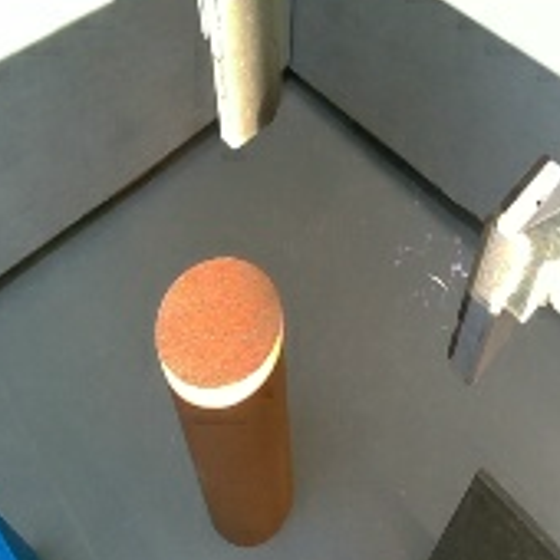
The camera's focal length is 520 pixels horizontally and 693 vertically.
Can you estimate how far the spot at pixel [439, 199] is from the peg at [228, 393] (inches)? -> roughly 9 inches
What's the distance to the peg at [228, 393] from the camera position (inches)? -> roughly 6 inches
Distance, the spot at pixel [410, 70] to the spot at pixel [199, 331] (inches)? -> roughly 9 inches
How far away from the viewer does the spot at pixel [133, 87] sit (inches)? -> roughly 13 inches
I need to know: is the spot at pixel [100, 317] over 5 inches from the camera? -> yep
